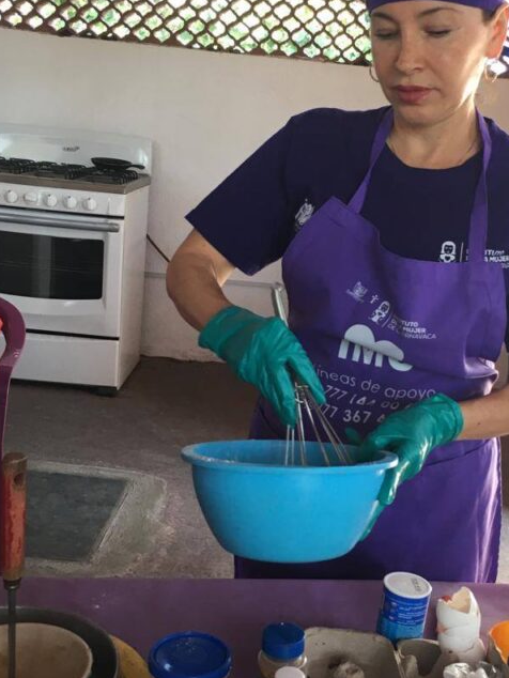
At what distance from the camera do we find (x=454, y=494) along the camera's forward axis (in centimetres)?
128

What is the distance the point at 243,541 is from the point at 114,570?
1.79 meters

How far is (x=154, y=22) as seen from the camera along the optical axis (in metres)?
4.11

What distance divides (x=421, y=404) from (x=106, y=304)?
286cm

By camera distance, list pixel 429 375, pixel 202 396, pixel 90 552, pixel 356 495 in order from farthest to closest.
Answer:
pixel 202 396
pixel 90 552
pixel 429 375
pixel 356 495

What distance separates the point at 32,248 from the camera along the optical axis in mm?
3766

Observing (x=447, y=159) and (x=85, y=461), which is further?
(x=85, y=461)

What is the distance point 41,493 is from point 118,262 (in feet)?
3.89

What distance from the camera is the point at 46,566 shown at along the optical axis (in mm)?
2539

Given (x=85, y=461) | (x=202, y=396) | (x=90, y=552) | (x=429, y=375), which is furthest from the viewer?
(x=202, y=396)

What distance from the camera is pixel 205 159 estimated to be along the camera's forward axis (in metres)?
4.26

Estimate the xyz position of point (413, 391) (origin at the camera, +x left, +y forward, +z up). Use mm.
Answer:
(-235, 1223, -78)

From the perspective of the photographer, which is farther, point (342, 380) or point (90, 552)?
point (90, 552)

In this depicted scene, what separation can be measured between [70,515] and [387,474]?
6.94ft

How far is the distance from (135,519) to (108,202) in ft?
4.81

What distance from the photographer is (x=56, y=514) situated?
9.35 ft

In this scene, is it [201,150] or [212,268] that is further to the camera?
[201,150]

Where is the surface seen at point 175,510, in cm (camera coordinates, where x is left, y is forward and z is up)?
(27, 295, -60)

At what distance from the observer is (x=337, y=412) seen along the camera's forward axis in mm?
1257

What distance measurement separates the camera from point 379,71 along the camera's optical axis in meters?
1.15

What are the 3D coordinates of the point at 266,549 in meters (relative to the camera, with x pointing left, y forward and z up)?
(-0.01, 0.89, -0.22)

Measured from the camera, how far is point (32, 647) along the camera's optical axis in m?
0.83

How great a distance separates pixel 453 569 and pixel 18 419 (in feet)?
8.57
